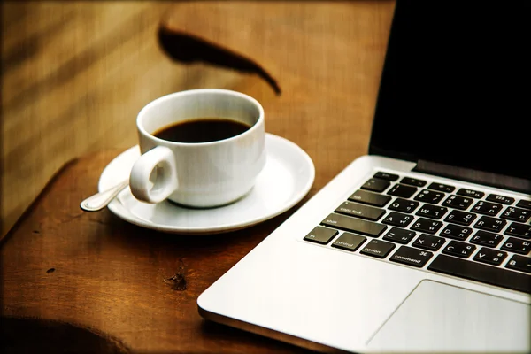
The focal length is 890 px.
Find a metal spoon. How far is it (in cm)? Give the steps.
Pixel: (103, 197)
Edges: (82, 209), (128, 182)
Size in the image = sqrt((128 - 82)^2 + (209 - 182)^2) = 53 px
Actual size: about 3.6 cm
Distance from the camera = focal length * actual size / size in the image = 890 * 3.6 / 53 = 60.5 cm
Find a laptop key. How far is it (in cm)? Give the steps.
Pixel: (481, 273)
Edges: (431, 262), (530, 284)
Size in the image = sqrt((530 - 431)^2 + (284 - 262)^2) = 101 px
Actual size: about 5.8 cm
Distance from the camera = focal length * actual size / size in the image = 890 * 5.8 / 101 = 51.1 cm
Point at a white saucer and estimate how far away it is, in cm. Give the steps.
Pixel: (233, 217)
Edges: (109, 208), (312, 181)
Size in the image = sqrt((312 - 109)^2 + (208 - 181)^2) = 205 px
Actual size: about 14.1 cm
Distance from the camera = focal length * actual size / size in the image = 890 * 14.1 / 205 = 61.2 cm
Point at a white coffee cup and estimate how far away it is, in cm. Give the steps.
Pixel: (198, 159)
Edges: (129, 179), (264, 124)
Size in the image = sqrt((264 - 129)^2 + (179 - 124)^2) = 146 px
Actual size: about 9.6 cm
Distance from the camera = focal length * actual size / size in the image = 890 * 9.6 / 146 = 58.5 cm
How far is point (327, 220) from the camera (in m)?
0.565
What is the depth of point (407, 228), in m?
0.549
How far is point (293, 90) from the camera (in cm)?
80.1
